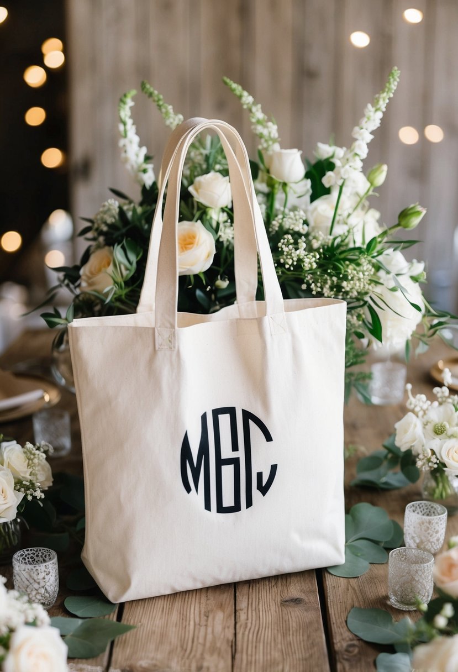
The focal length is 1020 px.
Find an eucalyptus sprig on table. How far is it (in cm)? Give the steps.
Pixel: (367, 540)
Edges: (346, 577), (384, 509)
Span in pixels = √((384 − 346)² + (577 − 509)²) = 78 px
Physical span ≈ 10.6 cm
Depth = focal length × physical span ÷ span in pixels = 1020 × 10.6 ÷ 78 = 138.6 cm
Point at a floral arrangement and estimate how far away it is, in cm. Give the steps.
Pixel: (295, 229)
Edges: (87, 219), (422, 263)
Span in pixels = √((422 − 87)² + (263 − 219)²) = 338 px
Physical span ≈ 49.9 cm
Depth = focal length × physical span ÷ span in pixels = 1020 × 49.9 ÷ 338 = 150.6 cm
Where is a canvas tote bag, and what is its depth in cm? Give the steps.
Pixel: (209, 418)
Edges: (203, 586), (223, 122)
Span in pixels = √((223 − 203)² + (586 − 122)²) = 464 px
Physical span ≈ 58.3 cm
Depth = focal length × physical span ÷ span in pixels = 1020 × 58.3 ÷ 464 = 128.2 cm
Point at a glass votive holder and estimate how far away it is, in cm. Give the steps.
Pixel: (37, 575)
Edges: (27, 548), (48, 608)
Span in pixels = √((48 − 27)² + (608 − 548)²) = 64 px
Physical span ≈ 7.8 cm
Depth = focal length × physical span ÷ span in pixels = 1020 × 7.8 ÷ 64 = 124.3 cm
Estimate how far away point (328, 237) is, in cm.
147.5
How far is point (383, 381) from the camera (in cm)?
188.5
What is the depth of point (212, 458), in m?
1.271
